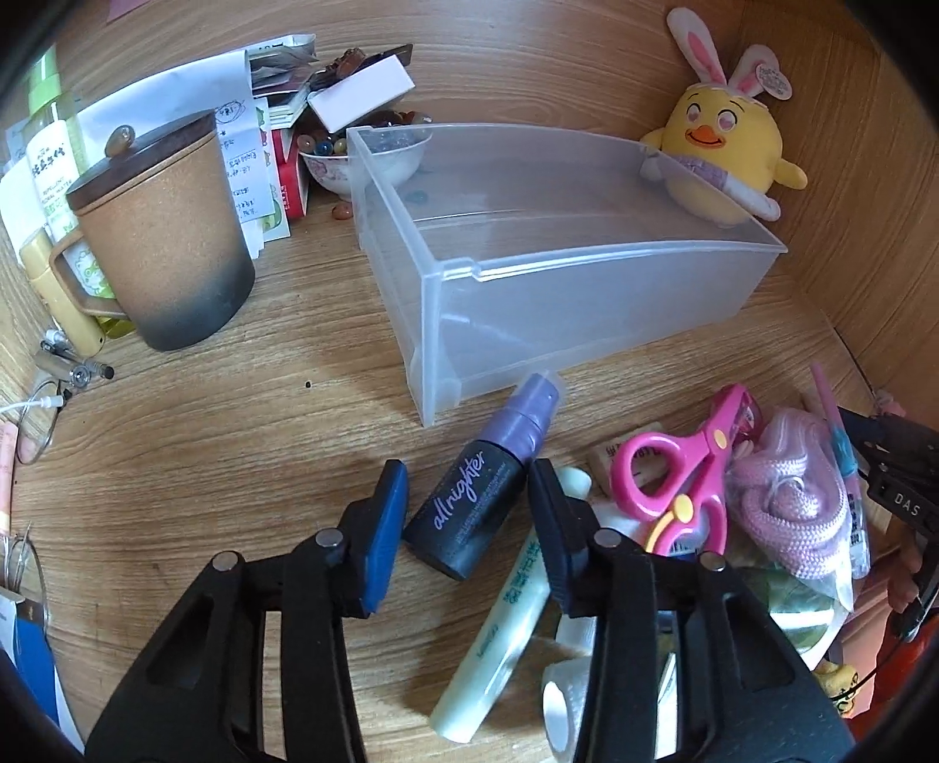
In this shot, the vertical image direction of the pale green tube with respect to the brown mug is down.
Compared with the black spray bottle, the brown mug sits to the left in the photo.
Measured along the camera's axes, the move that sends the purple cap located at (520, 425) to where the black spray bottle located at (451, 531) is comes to 0.024 metres left, 0.029 metres down and 0.029 metres back.
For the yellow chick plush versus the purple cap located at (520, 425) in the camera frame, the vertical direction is up.
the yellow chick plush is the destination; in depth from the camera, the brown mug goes farther
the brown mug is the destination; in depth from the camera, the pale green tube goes farther
